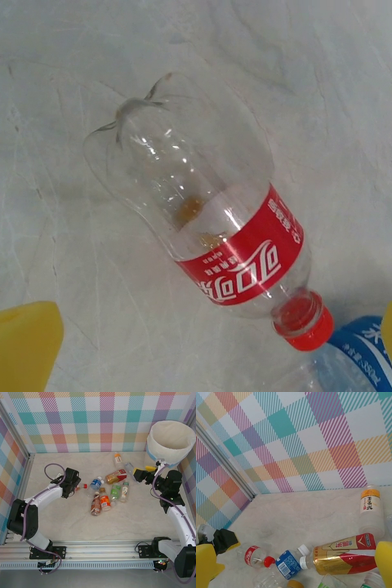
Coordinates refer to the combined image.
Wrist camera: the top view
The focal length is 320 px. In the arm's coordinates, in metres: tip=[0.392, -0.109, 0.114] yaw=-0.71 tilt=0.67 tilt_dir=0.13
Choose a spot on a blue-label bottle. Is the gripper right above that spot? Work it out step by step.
Blue-label bottle: pixel (355, 364)
Going straight down, the gripper lands at: (140, 266)
Offset right in the image ~ 0.113 m
Offset up in the image ~ -0.060 m
Image right, in the arm's axes = (cos(yaw), sin(yaw)) = (cos(-0.71), sin(-0.71)) = (0.758, -0.652)
Image up, in the arm's axes = (-sin(yaw), cos(yaw)) = (0.652, 0.758)
Move = offset right * image right + offset up * image up = 0.113 * (0.758, -0.652) + (-0.060) * (0.652, 0.758) = (0.047, -0.119) m
New position = tip + move = (0.392, -0.109) + (0.047, -0.119) = (0.439, -0.228) m
Length of the move = sqrt(0.047**2 + (-0.119)**2) = 0.128 m
Lined up (within 0.02 m)? 0.128 >= 0.02, so no
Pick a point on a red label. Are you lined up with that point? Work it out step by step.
Red label: pixel (243, 259)
Going straight down, the gripper lands at: (140, 266)
Offset right in the image ~ 0.029 m
Offset up in the image ~ 0.011 m
Image right, in the arm's axes = (cos(yaw), sin(yaw)) = (cos(-0.71), sin(-0.71)) = (0.758, -0.652)
Image up, in the arm's axes = (-sin(yaw), cos(yaw)) = (0.652, 0.758)
Move = offset right * image right + offset up * image up = 0.029 * (0.758, -0.652) + 0.011 * (0.652, 0.758) = (0.029, -0.011) m
New position = tip + move = (0.392, -0.109) + (0.029, -0.011) = (0.421, -0.120) m
Length of the move = sqrt(0.029**2 + (-0.011)**2) = 0.031 m
Lined up (within 0.02 m)? 0.031 >= 0.02, so no
